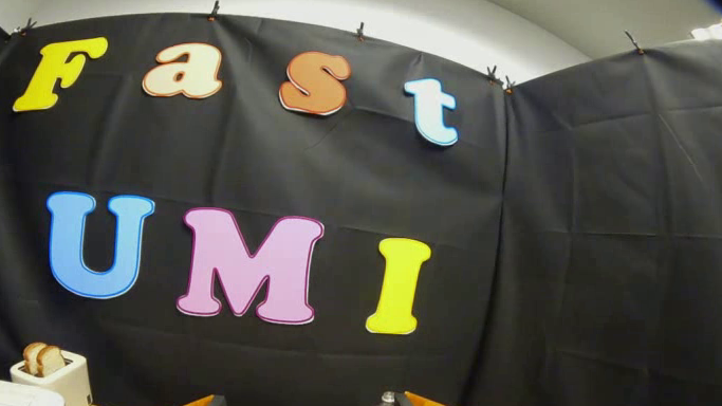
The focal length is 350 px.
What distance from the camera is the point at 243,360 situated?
0.746m

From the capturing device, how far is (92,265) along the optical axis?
64.5 centimetres

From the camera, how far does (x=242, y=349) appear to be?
751mm

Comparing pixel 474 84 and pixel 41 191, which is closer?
pixel 41 191

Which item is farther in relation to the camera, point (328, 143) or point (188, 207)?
point (328, 143)

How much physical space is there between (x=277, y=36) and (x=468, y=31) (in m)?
0.929

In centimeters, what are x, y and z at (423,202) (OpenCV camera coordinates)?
(18.8, -0.5, 100.3)

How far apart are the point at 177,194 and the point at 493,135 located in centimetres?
107.6

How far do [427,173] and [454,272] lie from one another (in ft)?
1.150

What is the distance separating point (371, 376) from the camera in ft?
2.793

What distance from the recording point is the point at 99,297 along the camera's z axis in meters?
0.641

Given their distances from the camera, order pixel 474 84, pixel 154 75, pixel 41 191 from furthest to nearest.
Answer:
pixel 474 84
pixel 154 75
pixel 41 191

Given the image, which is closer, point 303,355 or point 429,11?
point 303,355

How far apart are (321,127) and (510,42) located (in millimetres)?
1254

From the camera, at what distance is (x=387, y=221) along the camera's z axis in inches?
37.25

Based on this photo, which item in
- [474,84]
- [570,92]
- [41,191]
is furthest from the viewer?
[474,84]

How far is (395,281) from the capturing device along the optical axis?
36.35 inches

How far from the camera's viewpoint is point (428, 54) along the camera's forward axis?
45.54 inches

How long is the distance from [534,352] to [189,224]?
3.508ft

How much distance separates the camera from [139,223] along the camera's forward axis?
714mm

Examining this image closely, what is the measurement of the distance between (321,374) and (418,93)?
40.84 inches

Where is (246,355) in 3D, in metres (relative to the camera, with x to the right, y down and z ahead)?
(-0.289, 0.446, 0.751)

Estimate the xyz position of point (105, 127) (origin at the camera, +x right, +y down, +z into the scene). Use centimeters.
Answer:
(-67.1, -26.7, 69.8)
